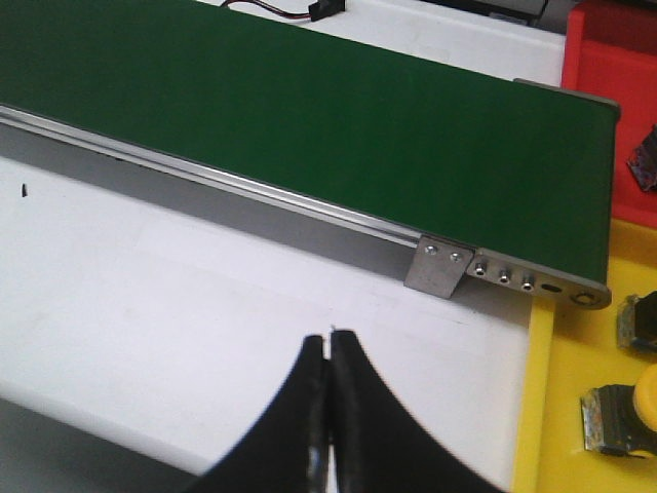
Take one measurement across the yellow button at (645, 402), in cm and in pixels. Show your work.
Real span ~ 2.7 cm
Edges: (645, 370), (645, 423)
Span in pixels = 423 - 370 = 53 px
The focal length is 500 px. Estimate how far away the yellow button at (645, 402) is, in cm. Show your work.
Distance from the camera = focal length * real span / span in pixels = 500 * 2.7 / 53 = 25.5 cm
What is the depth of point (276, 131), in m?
0.34
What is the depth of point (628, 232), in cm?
36.7
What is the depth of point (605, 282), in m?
0.29
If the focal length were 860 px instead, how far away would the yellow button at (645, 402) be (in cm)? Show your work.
Distance from the camera = focal length * real span / span in pixels = 860 * 2.7 / 53 = 43.8 cm
